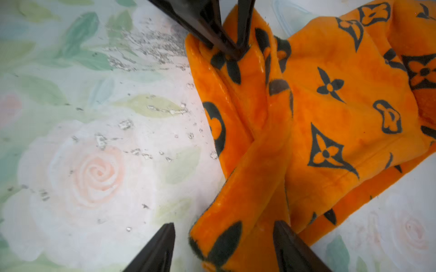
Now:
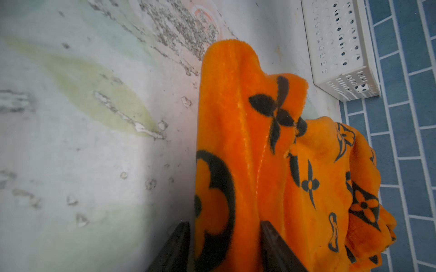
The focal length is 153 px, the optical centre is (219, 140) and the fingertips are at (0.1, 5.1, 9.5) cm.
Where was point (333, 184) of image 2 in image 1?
[368, 72]
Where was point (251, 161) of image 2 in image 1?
[227, 94]
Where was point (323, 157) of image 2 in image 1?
[337, 55]
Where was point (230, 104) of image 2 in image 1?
[204, 70]
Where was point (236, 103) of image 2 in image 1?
[207, 68]
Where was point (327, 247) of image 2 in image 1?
[379, 131]
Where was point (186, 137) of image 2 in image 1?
[199, 104]
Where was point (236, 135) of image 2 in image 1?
[214, 85]
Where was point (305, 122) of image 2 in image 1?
[287, 40]
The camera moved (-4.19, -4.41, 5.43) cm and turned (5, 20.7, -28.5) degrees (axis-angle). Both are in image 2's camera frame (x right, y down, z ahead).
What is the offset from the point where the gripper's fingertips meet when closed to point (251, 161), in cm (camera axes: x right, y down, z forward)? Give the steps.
Same point in image 1: (227, 94)
Lens distortion: small, but non-square pixels can throw off triangulation
Depth by eye ≈ 8.4 cm
Right of the camera = (x - centre x) × depth / focal length = (251 - 219) × 8.4 / 153 = 1.8 cm
Down from the camera = (y - centre y) × depth / focal length = (161 - 140) × 8.4 / 153 = 1.2 cm
Offset = (right, down, depth) - fingertips = (1.8, 1.2, 8.4) - (0.1, 5.1, 9.5) = (1.7, -3.9, -1.1) cm
Between the fingers? no
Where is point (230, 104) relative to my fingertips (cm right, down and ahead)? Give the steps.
Same point in image 1: (204, 70)
Lens distortion: small, but non-square pixels can throw off triangulation
Depth by eye ≈ 8.9 cm
Right of the camera = (x - centre x) × depth / focal length = (230 - 219) × 8.9 / 153 = 0.6 cm
Down from the camera = (y - centre y) × depth / focal length = (104 - 140) × 8.9 / 153 = -2.1 cm
Offset = (right, down, depth) - fingertips = (0.6, -2.1, 8.9) - (0.1, 5.1, 9.5) = (0.5, -7.2, -0.6) cm
Between the fingers? no
